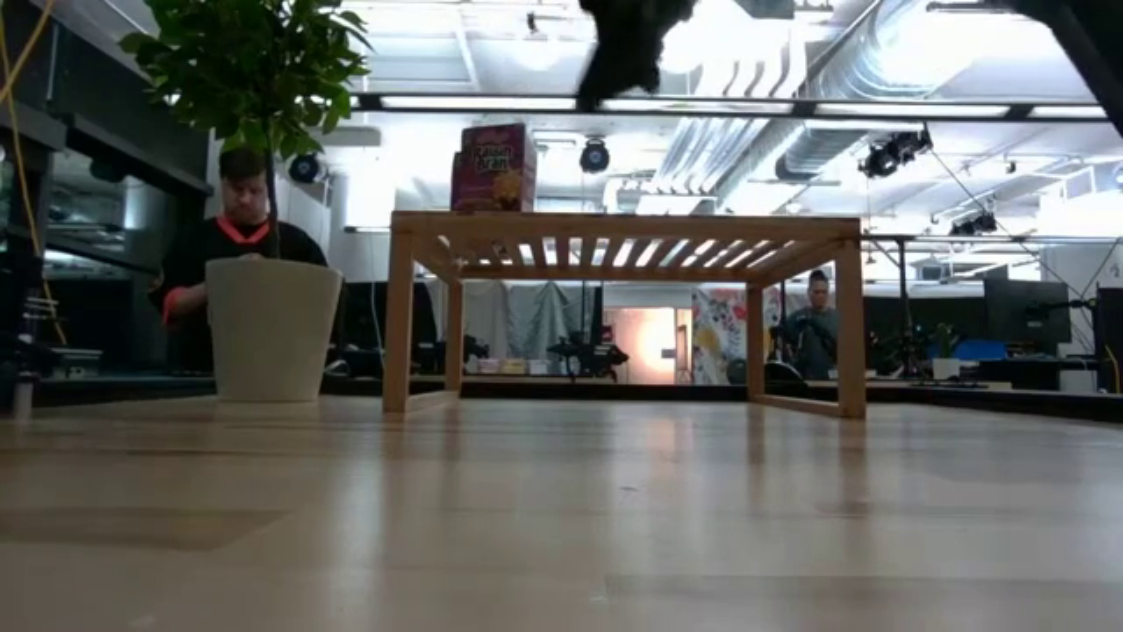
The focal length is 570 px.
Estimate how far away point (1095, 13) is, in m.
0.410
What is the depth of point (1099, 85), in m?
0.424
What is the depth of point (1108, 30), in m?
0.406
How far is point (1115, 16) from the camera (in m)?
0.405
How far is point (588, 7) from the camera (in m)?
0.609
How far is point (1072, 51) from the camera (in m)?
0.436
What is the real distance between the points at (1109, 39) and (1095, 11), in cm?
2.4
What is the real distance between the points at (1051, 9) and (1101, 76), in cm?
6.4
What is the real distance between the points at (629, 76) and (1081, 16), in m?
0.357
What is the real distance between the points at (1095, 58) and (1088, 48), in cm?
0.9
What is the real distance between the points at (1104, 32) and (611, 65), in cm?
37.2
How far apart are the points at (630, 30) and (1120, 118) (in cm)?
38.3
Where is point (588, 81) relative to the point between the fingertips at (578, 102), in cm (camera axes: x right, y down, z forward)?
1.0, -1.3, -2.0
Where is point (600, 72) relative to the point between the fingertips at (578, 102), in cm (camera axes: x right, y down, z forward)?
2.2, -2.0, -2.6
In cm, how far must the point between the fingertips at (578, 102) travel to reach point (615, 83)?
4.5
